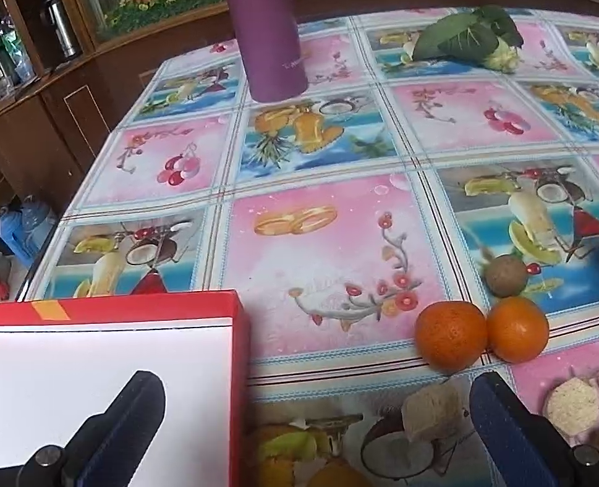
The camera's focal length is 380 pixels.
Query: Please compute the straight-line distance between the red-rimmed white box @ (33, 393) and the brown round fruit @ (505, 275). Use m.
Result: 0.276m
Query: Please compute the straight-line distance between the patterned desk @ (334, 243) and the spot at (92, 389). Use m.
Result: 0.166m
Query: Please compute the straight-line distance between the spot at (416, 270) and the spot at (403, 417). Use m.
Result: 0.089m
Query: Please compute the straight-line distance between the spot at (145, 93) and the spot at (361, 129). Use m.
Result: 0.328m
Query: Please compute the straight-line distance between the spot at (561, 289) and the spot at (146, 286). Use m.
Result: 0.255m
